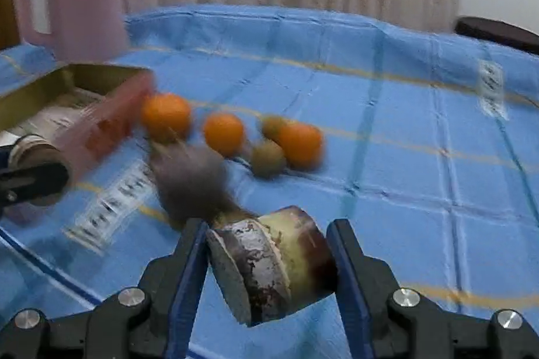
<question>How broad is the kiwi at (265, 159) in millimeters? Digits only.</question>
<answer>26</answer>
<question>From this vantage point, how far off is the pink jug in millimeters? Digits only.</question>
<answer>487</answer>
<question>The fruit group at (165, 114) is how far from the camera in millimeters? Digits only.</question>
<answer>306</answer>
